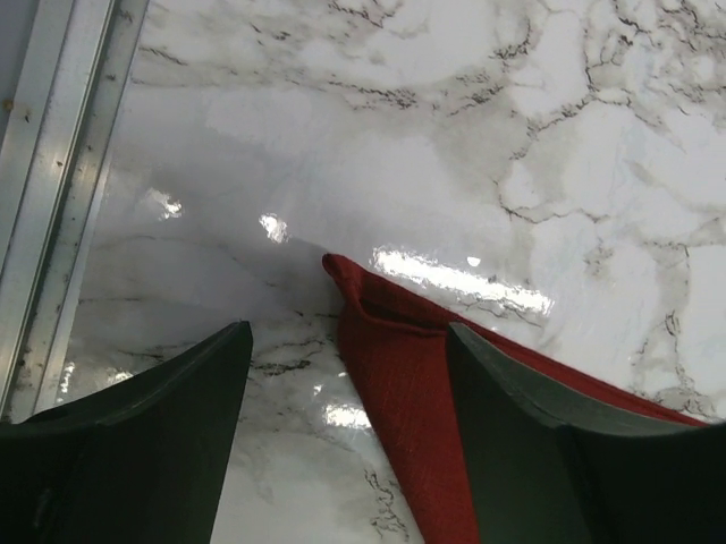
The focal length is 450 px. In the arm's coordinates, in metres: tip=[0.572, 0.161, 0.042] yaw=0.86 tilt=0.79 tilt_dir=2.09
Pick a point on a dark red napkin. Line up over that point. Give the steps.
Dark red napkin: at (391, 331)
Going straight down, the gripper lands at: (336, 323)
Error right in the image ≈ 0.020 m
Error up in the image ≈ -0.004 m
Image right, in the arm's axes = (cos(yaw), sin(yaw)) = (cos(0.86), sin(0.86)) = (0.652, 0.758)
Image up, in the arm's axes = (-sin(yaw), cos(yaw)) = (-0.758, 0.652)
Move = error right × image right + error up × image up = 0.020 × (0.652, 0.758) + (-0.004) × (-0.758, 0.652) = (0.016, 0.013) m
Goal = tip + move = (0.572, 0.161) + (0.016, 0.013) = (0.588, 0.174) m
Distance to move = √(0.016² + 0.013²) = 0.021 m
Lined up before the move (within 0.02 m)? 0.021 ≥ 0.02, so no
